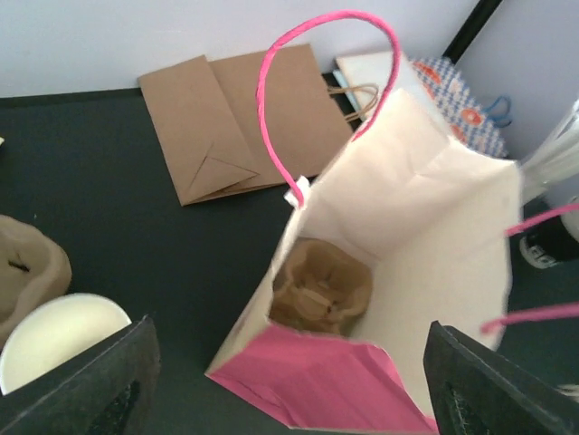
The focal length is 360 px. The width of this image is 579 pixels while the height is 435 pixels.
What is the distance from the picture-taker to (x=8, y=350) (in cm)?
24.3

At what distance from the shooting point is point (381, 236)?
15.72 inches

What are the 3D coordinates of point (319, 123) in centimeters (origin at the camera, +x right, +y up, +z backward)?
(4.8, 16.1, -59.7)

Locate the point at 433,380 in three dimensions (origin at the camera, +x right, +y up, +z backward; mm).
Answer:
(38, -43, -95)

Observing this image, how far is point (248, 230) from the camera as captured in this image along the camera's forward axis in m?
0.488

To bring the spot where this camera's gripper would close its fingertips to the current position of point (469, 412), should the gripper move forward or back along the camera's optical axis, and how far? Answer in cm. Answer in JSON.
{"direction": "back", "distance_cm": 1.7}

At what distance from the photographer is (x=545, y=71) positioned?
687 mm

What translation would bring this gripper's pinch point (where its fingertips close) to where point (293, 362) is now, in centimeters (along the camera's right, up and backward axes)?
(0.1, -5.6, -12.6)

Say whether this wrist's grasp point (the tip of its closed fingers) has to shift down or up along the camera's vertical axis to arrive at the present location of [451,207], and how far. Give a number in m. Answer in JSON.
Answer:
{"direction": "up", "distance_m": 0.044}

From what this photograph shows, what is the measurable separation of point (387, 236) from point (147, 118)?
400 millimetres

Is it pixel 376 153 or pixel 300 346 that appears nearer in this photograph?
pixel 300 346

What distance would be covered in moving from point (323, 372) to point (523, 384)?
0.173 meters

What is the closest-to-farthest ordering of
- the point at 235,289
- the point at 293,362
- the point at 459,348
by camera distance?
the point at 459,348 < the point at 293,362 < the point at 235,289

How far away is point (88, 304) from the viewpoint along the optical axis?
0.889 ft

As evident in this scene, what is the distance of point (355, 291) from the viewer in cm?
42.8

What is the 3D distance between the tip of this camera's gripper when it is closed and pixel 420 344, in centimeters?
20.9

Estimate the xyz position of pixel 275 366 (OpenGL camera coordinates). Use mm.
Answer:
(-11, -101, -243)

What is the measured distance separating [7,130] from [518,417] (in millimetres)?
610

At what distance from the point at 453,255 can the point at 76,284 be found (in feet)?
1.291

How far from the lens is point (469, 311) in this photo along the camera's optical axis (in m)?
0.235

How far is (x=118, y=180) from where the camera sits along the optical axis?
1.564 ft

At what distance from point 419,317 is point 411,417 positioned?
121mm

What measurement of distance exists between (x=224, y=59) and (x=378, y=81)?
0.958 feet

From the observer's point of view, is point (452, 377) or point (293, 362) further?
point (293, 362)

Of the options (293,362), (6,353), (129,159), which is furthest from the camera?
(129,159)

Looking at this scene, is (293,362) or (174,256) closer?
(293,362)

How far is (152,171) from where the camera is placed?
496mm
